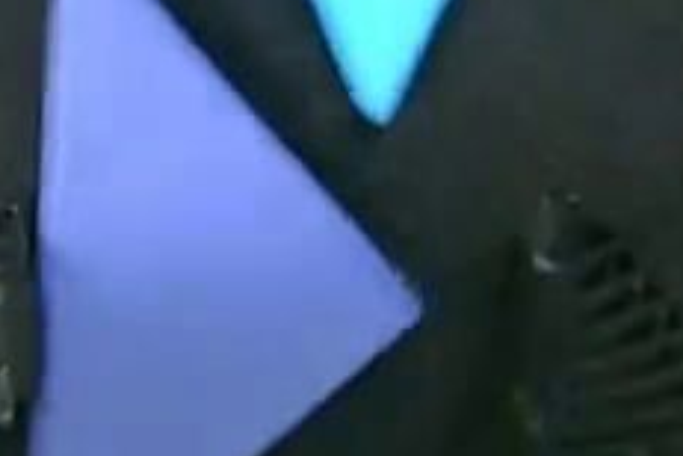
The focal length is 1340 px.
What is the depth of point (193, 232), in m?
0.118
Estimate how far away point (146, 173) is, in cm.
11.7
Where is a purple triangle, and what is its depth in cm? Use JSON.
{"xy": [214, 297], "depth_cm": 12.0}
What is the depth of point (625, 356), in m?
0.104
